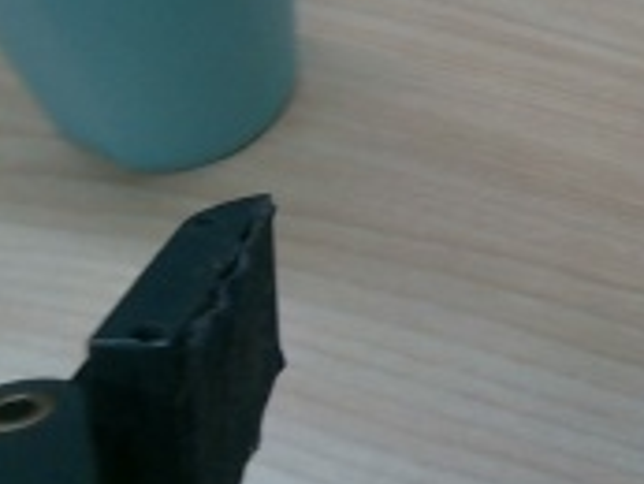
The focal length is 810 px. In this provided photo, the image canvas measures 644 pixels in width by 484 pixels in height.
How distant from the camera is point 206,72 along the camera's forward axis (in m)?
0.195

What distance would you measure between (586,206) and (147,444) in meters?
0.150

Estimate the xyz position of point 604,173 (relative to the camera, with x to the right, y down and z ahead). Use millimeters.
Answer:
(74, -18, 202)

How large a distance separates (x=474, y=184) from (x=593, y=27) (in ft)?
0.241

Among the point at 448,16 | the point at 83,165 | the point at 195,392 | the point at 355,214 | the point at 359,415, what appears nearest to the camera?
the point at 195,392

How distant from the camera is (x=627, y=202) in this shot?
0.643 feet

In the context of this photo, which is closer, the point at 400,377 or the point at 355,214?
the point at 400,377

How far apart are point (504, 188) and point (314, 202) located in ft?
0.160

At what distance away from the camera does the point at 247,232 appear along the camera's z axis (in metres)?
0.094

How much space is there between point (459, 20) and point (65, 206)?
12.6cm

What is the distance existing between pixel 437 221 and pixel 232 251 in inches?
4.65

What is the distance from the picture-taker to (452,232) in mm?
197

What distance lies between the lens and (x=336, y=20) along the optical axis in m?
0.251

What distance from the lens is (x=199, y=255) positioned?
8.8cm

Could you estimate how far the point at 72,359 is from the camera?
18.9 cm

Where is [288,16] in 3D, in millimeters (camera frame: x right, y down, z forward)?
(-8, -59, 211)

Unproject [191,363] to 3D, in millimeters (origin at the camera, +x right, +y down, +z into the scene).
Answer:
(-11, 10, 72)

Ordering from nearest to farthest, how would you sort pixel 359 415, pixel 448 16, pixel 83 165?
pixel 359 415 → pixel 83 165 → pixel 448 16

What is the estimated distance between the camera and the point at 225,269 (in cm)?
8.4

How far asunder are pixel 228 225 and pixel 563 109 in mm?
148

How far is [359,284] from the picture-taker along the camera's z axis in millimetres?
192

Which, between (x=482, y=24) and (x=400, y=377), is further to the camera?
(x=482, y=24)
